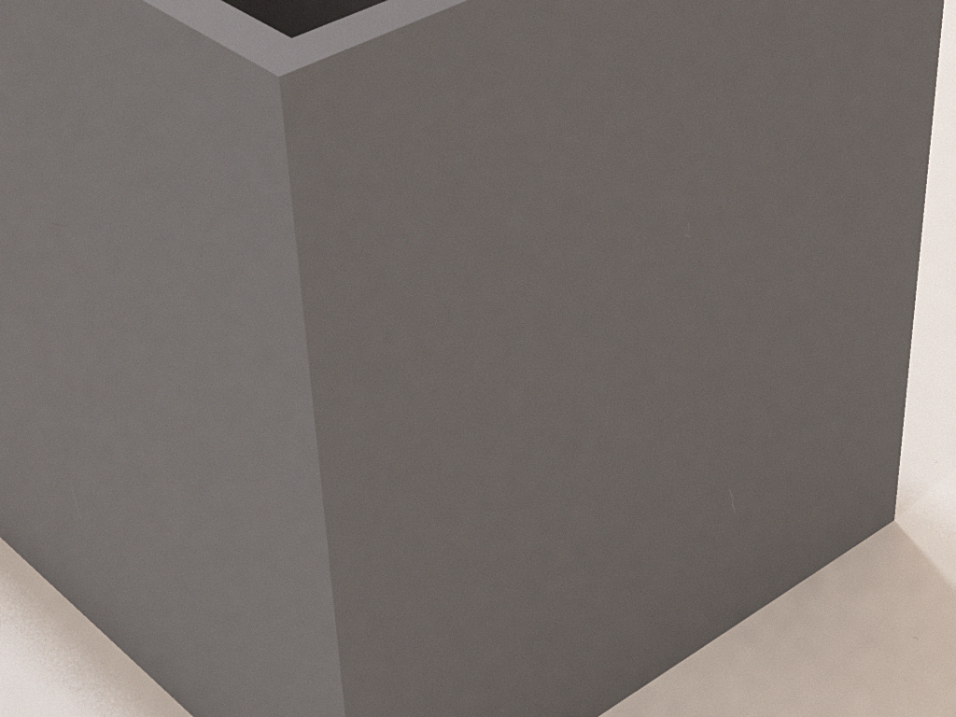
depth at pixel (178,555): 530 millimeters
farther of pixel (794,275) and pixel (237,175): Pixel (794,275)
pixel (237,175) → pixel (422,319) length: 53 millimeters
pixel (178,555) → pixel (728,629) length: 158 millimeters
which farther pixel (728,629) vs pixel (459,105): Pixel (728,629)
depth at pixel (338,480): 454 millimeters
